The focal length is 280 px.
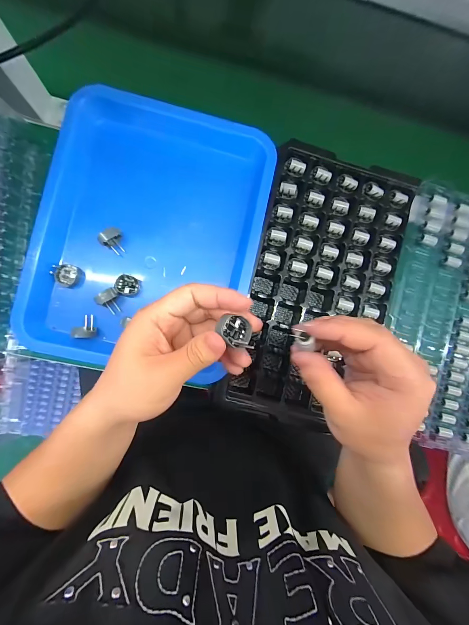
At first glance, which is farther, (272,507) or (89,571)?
(272,507)

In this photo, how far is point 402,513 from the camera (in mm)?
265

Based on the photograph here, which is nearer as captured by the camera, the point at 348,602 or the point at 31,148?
the point at 348,602

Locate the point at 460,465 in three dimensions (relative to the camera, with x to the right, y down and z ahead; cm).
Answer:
(50.1, 34.1, 63.0)

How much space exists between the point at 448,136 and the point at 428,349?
1.453m

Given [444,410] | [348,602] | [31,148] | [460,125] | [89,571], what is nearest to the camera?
[89,571]

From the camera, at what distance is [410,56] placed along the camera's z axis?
139.2 centimetres

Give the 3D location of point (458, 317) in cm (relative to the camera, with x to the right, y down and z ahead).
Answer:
(32.1, 0.7, 40.6)

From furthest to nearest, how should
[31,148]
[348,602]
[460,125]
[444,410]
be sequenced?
[460,125] > [444,410] > [31,148] > [348,602]

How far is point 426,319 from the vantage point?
0.401 metres

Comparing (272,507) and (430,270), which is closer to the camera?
(272,507)

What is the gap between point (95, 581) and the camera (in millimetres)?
184

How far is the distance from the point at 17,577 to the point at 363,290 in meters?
0.430

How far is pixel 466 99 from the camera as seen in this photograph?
1223mm

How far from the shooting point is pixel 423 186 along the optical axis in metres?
0.410

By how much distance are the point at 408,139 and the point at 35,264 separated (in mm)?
1934

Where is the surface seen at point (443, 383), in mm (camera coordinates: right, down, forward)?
(294, 100, 399)

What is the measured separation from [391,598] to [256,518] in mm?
120

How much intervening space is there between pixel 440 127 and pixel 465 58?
0.250 m

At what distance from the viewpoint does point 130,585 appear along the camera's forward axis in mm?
185

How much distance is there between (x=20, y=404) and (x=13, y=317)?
111 millimetres

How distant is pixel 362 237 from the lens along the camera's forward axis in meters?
0.387

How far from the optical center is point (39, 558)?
8.43 inches
